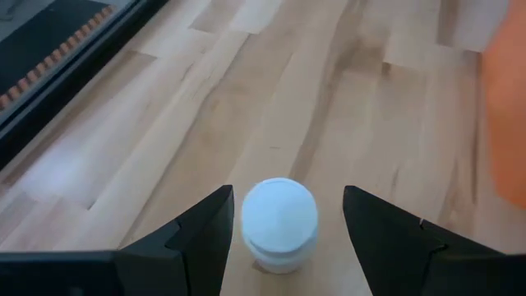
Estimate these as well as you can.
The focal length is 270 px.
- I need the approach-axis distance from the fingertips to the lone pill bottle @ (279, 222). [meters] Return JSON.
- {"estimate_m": 0.008}
